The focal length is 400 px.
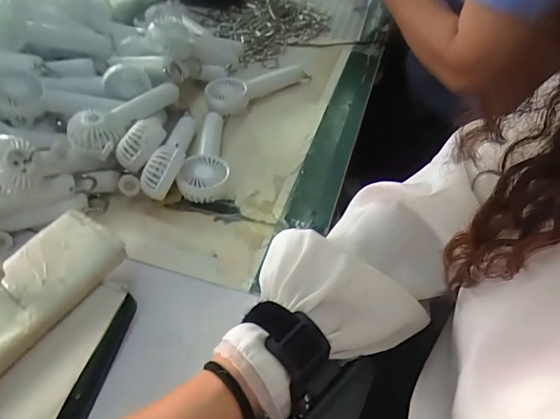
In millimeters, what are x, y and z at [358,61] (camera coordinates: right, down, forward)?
(122, -232, 621)

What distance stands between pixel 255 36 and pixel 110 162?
1.178ft

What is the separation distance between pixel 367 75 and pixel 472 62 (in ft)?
0.496

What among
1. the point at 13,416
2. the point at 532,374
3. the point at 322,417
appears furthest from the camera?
the point at 13,416

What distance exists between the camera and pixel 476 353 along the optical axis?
0.748 feet

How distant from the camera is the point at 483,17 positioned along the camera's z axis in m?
0.485

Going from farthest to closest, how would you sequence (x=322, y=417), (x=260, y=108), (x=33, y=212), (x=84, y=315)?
1. (x=260, y=108)
2. (x=33, y=212)
3. (x=84, y=315)
4. (x=322, y=417)

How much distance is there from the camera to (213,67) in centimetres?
58.2

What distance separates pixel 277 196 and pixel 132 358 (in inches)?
8.48

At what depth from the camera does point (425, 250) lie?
11.63 inches

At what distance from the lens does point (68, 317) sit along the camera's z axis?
326 millimetres

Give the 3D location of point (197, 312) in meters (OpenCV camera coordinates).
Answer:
(-0.076, 0.094, 0.364)

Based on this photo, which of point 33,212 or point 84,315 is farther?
point 33,212

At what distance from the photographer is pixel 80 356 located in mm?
308

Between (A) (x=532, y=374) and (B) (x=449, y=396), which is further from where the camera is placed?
(B) (x=449, y=396)

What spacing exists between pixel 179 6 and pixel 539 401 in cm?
77.0

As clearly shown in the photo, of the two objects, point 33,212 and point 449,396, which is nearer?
point 449,396

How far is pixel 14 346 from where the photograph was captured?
0.299 m

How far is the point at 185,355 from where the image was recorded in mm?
336

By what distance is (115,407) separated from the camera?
0.312 meters

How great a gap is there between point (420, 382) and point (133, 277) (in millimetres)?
277

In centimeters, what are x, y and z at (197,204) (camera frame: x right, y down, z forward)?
(-9.2, -0.5, 44.0)

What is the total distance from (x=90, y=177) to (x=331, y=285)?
31.2 cm
